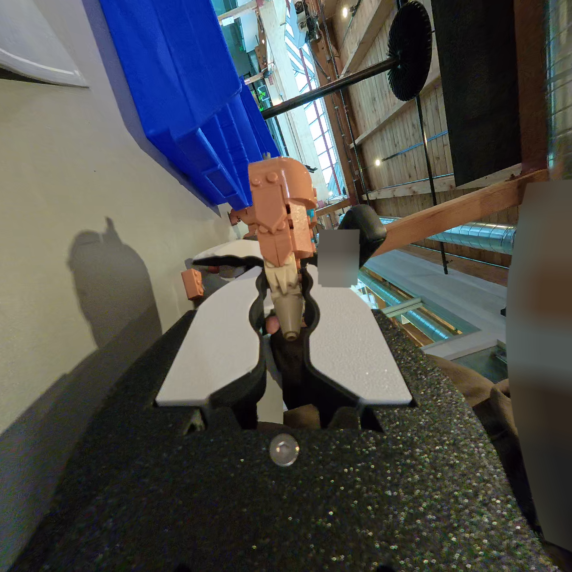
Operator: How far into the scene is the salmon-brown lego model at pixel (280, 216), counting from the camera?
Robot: 0.116 m.
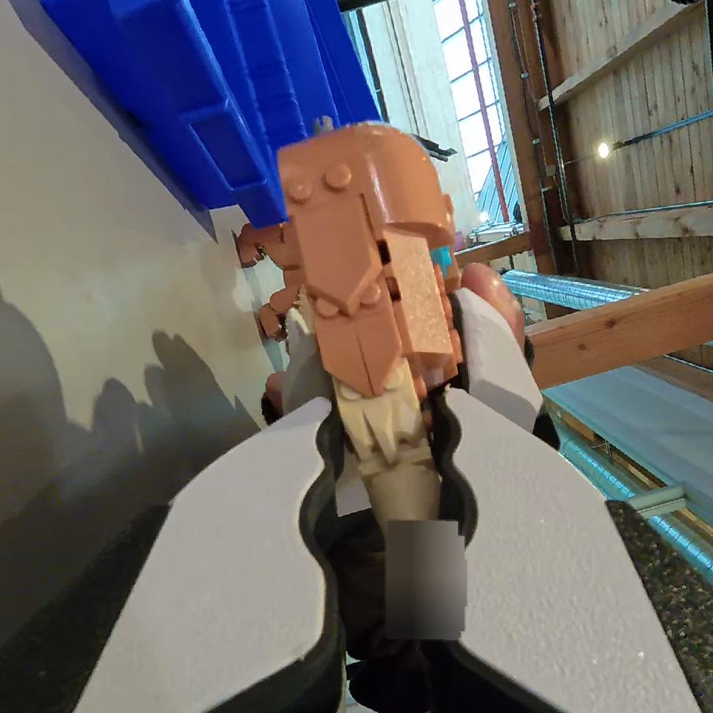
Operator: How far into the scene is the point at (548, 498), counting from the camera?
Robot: 0.091 m.
